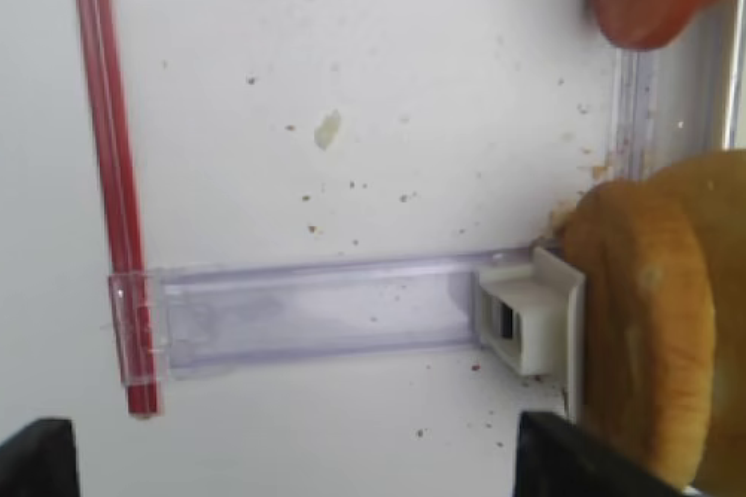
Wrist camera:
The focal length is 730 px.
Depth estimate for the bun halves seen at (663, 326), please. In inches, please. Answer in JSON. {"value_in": 6.5}
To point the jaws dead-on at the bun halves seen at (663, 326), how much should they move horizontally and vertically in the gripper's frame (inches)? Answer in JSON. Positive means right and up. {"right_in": 3.3, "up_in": 0.2}
